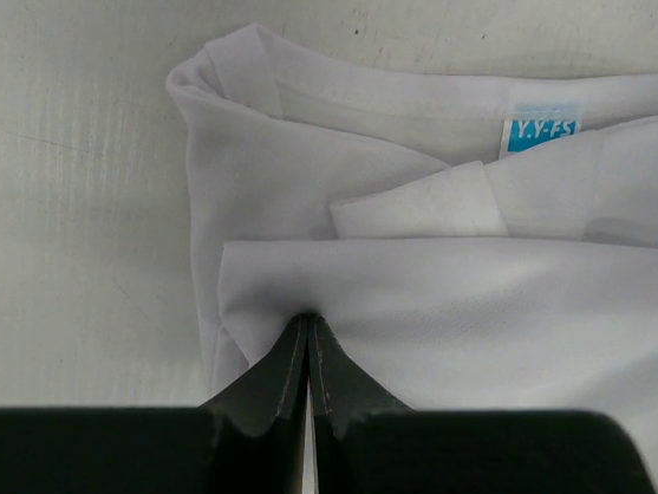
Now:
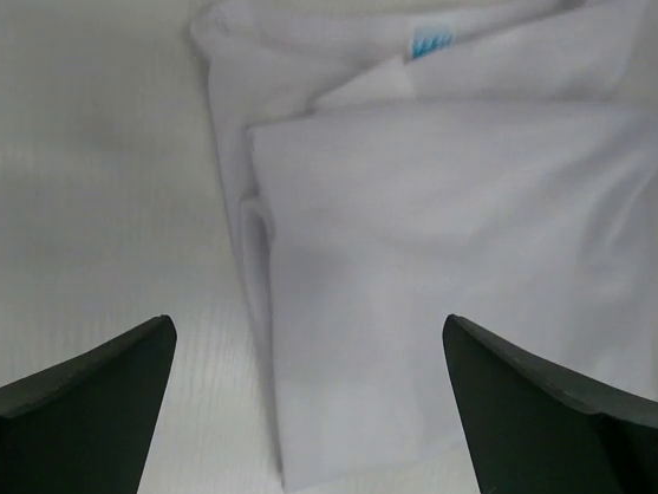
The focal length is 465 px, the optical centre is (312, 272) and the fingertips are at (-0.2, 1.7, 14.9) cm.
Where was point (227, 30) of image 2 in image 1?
[218, 86]
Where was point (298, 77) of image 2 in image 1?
[320, 167]
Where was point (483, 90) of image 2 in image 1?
[609, 220]
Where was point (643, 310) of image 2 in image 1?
out of view
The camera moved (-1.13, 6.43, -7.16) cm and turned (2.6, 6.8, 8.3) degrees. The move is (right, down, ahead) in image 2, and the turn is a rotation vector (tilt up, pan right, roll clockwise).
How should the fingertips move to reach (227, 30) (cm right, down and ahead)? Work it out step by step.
Match in image 1: (218, 86)
Lens distortion: small
With the camera's turn undone = (218, 86) rotated by (-2.6, -6.8, -8.3) degrees = (136, 124)
Parallax in y = 124 − 30 = 94 px
Pixels from centre = 124 − 272 = -148 px
Depth = (focal length × move down − pixels from centre × move ahead) ÷ parallax = (465 × 6.43 − (-148) × (-7.16)) ÷ 94 = (2989.95 − 1059.68) ÷ 94 = 1930.27 ÷ 94 = 20.5 cm
Right of the camera = (x − centre x) × depth ÷ focal length = (227 − 312) × 20.5 ÷ 465 = -3.7 cm
Down from the camera = (y − centre y) × depth ÷ focal length = (30 − 272) × 20.5 ÷ 465 = -10.7 cm
Offset = (right, down, depth) − fingertips = (-3.7, -10.7, 20.5) − (-0.2, 1.7, 14.9) = (-3.5, -12.4, 5.6) cm
Would closing now pinch that exact spot? no
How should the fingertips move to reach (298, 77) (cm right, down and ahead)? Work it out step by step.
Match in image 1: (320, 167)
Lens distortion: small
With the camera's turn undone = (320, 167) rotated by (-2.6, -6.8, -8.3) degrees = (251, 192)
Parallax in y = 192 − 77 = 115 px
Pixels from centre = 192 − 272 = -80 px
Depth = (focal length × move down − pixels from centre × move ahead) ÷ parallax = (465 × 6.43 − (-80) × (-7.16)) ÷ 115 = (2989.95 − 572.8) ÷ 115 = 2417.15 ÷ 115 = 21.0 cm
Right of the camera = (x − centre x) × depth ÷ focal length = (298 − 312) × 21.0 ÷ 465 = -0.6 cm
Down from the camera = (y − centre y) × depth ÷ focal length = (77 − 272) × 21.0 ÷ 465 = -8.8 cm
Offset = (right, down, depth) − fingertips = (-0.6, -8.8, 21.0) − (-0.2, 1.7, 14.9) = (-0.4, -10.5, 6.1) cm
Would closing now pinch that exact spot? no
